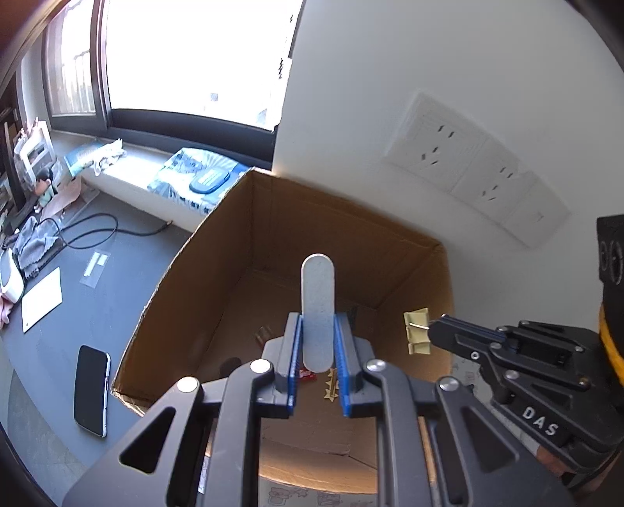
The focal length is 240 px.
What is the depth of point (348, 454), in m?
0.28
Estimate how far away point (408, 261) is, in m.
0.33
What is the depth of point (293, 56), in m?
0.17
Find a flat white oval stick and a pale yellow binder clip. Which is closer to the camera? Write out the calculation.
Flat white oval stick: at (318, 297), depth ≈ 11.5 cm
Pale yellow binder clip: at (417, 330), depth ≈ 15.2 cm
Comparison: 11.5 < 15.2
Closer: flat white oval stick
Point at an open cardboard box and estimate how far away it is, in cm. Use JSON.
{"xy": [183, 253], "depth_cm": 19.7}
